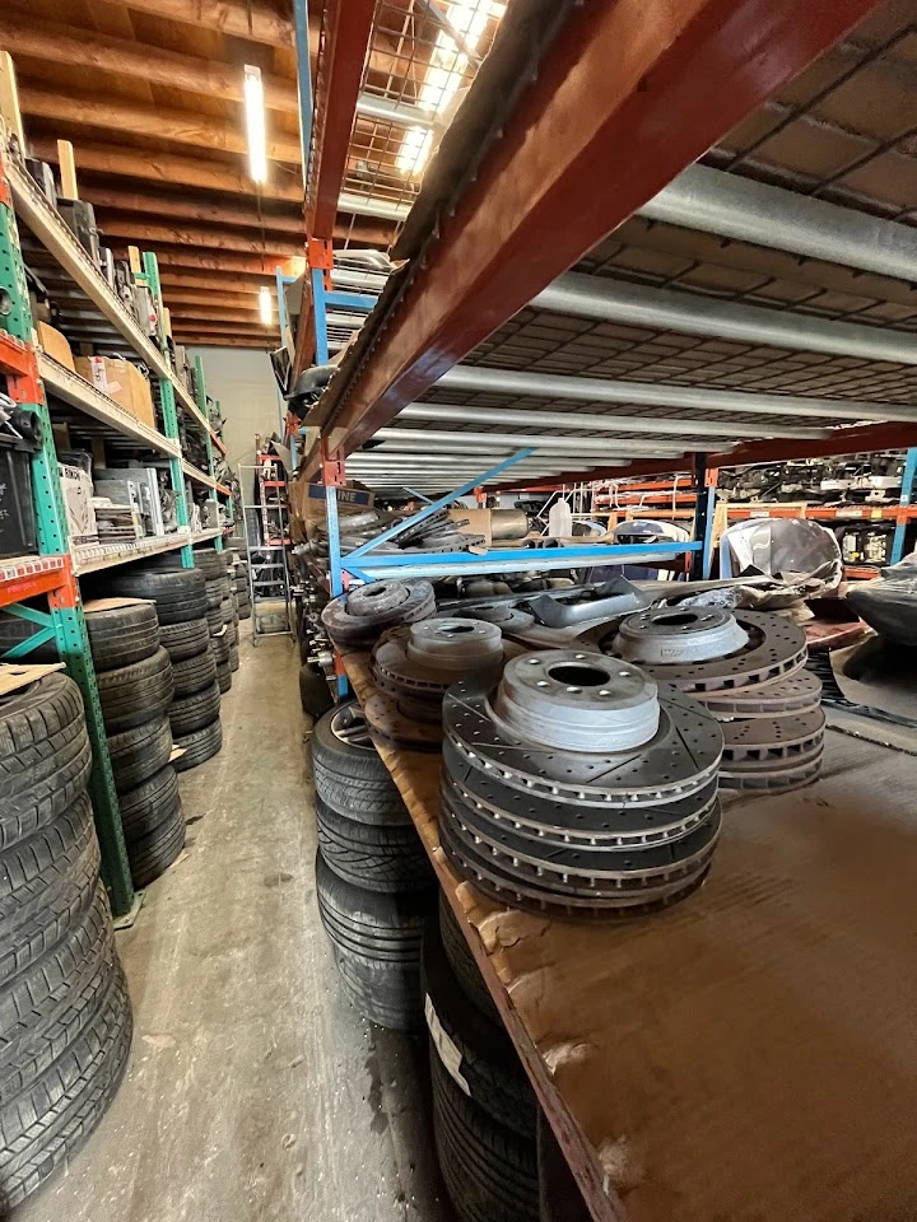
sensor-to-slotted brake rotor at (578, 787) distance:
26 inches
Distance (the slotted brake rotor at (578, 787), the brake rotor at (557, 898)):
5 inches
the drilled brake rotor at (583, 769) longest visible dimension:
13 inches
